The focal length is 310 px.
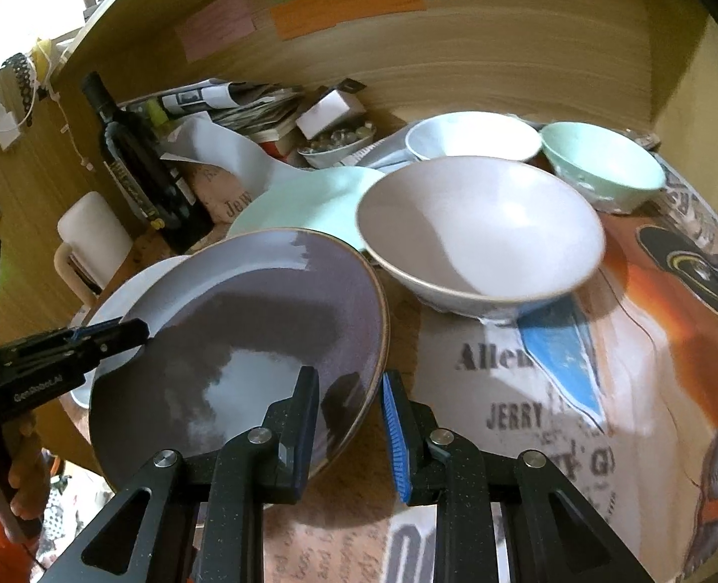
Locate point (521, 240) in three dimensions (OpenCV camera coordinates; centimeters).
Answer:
(11.5, -3.7, 19.7)

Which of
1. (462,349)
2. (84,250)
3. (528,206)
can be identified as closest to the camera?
(462,349)

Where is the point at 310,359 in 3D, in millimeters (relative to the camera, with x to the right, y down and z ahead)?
(-24, 34, 153)

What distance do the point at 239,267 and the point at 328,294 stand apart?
0.076 m

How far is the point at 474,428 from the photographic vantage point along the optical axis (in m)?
0.126

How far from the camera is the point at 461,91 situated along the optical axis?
0.307m

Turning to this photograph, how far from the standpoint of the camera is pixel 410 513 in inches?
4.26

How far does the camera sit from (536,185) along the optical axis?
0.192 m

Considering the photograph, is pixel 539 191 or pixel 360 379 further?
pixel 539 191

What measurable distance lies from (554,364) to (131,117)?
0.445 m

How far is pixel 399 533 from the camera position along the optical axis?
0.334 feet

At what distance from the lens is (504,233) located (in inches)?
8.10

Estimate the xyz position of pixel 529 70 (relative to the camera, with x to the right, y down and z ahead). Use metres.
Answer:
(0.205, -0.263, 0.254)

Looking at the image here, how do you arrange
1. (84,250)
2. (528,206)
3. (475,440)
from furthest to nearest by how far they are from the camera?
(84,250) > (528,206) > (475,440)

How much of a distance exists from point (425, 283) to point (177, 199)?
31.7 cm

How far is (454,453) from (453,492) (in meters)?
0.013

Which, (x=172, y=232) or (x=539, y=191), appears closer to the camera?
(x=539, y=191)

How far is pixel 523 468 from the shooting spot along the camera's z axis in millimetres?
62

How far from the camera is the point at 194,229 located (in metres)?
0.334

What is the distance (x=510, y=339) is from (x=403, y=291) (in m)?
0.076

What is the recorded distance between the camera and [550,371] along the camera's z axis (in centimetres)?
13.2

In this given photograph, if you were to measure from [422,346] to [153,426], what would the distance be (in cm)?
16.2

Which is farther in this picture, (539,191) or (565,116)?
(565,116)
